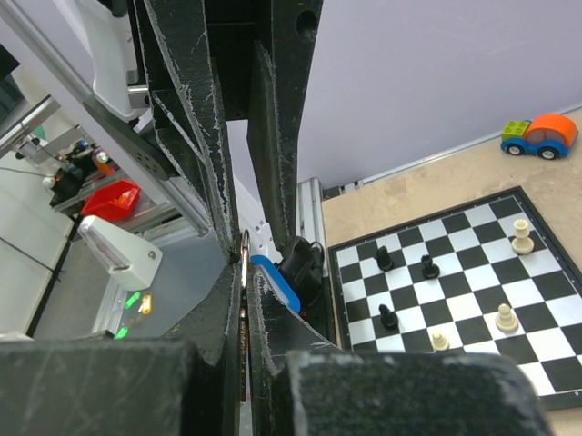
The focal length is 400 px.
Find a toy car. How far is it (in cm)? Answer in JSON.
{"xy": [542, 136], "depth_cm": 62.2}
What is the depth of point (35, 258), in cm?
277.2
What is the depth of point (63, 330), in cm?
239.0
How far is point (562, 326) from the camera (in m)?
0.46
